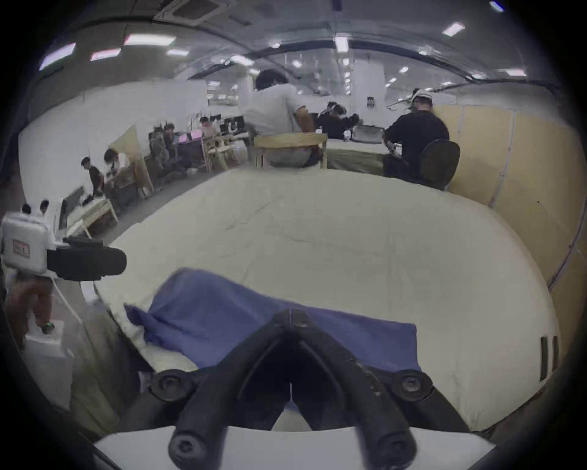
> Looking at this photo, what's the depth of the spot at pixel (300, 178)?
886 millimetres.
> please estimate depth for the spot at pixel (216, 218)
591 millimetres.
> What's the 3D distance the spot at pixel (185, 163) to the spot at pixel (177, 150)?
385 millimetres.
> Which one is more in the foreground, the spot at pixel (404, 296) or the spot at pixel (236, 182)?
The spot at pixel (404, 296).
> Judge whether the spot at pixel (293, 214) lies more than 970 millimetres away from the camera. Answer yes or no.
No.
